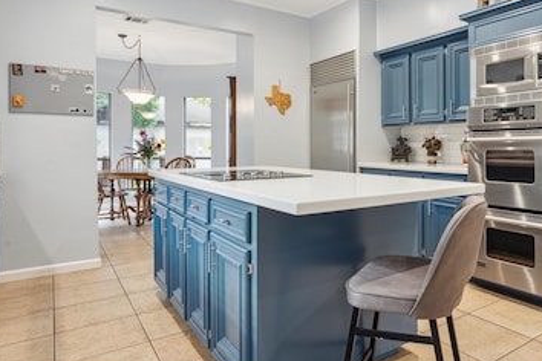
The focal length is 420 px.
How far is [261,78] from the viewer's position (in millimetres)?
4877

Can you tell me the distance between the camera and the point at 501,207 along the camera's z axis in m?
2.83

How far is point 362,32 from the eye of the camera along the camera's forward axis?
4.37 meters

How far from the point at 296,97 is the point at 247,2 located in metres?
1.21

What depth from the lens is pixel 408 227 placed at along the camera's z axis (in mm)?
2073

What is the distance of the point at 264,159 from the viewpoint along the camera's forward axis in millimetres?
4967

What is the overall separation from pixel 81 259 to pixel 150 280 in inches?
30.8

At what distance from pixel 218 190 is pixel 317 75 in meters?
3.43

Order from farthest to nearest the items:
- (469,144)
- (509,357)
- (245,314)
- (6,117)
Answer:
(6,117), (469,144), (509,357), (245,314)

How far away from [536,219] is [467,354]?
1.07 meters

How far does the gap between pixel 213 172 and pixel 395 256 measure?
4.75ft

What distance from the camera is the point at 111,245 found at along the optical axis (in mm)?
5044

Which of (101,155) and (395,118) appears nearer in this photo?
(395,118)

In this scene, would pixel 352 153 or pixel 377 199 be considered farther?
pixel 352 153

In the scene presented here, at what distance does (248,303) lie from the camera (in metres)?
1.76

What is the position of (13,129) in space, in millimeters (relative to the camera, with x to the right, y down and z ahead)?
(-2051, -446, 3826)

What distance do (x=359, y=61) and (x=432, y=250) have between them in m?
2.10

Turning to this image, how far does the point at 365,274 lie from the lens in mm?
1638

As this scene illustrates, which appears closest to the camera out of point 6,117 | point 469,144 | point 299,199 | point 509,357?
point 299,199

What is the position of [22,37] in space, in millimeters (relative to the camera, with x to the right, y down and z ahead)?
(-2009, -1208, 3792)

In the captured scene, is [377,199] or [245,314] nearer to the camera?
[377,199]

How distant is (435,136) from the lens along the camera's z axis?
4181 mm

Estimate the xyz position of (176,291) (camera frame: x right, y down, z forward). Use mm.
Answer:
(-548, 671, 2834)
